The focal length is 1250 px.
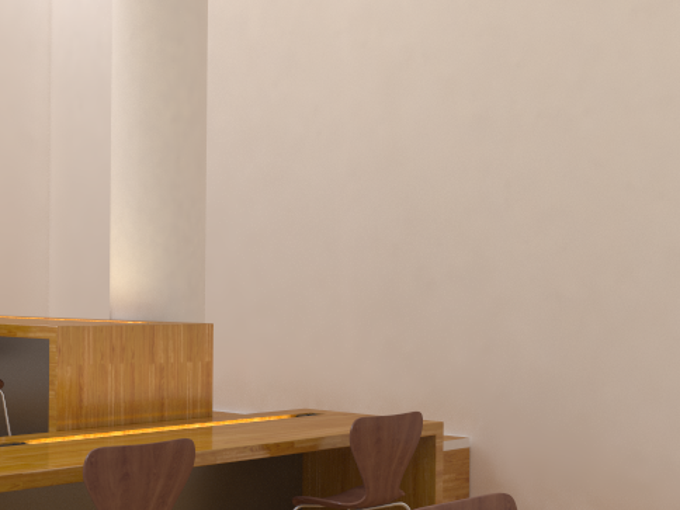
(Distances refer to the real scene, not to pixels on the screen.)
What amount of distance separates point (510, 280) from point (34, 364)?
7.72 feet

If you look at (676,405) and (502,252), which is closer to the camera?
(676,405)

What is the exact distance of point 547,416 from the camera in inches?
239

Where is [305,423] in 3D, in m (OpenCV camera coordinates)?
(-0.13, 0.66, 4.82)

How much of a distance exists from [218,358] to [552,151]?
263 centimetres

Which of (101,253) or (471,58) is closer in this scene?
(471,58)

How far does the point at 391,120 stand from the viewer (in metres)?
6.79

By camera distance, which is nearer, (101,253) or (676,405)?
(676,405)

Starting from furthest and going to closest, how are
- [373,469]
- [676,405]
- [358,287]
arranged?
[358,287] > [676,405] > [373,469]

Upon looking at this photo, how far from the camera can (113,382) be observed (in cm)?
470

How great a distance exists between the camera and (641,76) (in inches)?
228

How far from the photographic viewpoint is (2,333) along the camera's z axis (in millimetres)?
4747

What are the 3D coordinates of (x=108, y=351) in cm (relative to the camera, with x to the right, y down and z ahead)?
(-87, 36, 468)

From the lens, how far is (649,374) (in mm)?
5708

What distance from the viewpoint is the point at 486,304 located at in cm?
633

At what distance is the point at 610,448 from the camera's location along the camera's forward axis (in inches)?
230

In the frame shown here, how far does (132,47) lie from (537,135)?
2014 millimetres

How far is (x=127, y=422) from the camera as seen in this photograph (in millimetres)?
4741

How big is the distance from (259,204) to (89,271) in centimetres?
169

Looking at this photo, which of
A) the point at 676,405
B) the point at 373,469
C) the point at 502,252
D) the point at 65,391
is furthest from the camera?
the point at 502,252

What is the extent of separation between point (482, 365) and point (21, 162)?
155 inches

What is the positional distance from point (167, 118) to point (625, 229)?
7.11ft

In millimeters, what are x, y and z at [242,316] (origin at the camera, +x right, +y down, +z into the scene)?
(-588, 374, 7523)
